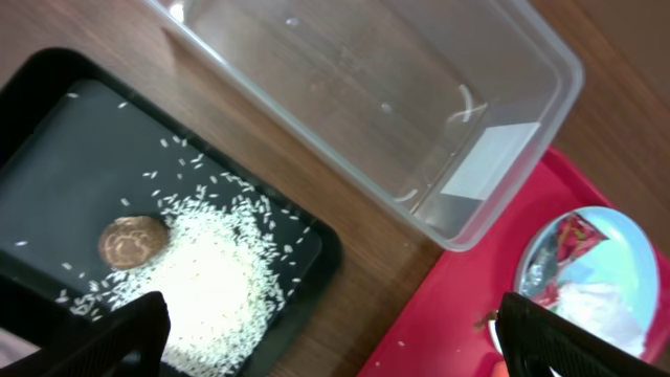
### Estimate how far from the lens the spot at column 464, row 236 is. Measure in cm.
25.0 centimeters

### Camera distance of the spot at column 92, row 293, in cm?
27.6 centimeters

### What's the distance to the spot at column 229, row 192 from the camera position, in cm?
30.0 centimeters

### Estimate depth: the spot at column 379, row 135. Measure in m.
0.332 meters

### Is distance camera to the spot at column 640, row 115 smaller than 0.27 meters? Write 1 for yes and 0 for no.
0

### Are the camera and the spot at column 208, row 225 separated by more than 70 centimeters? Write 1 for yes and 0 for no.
0

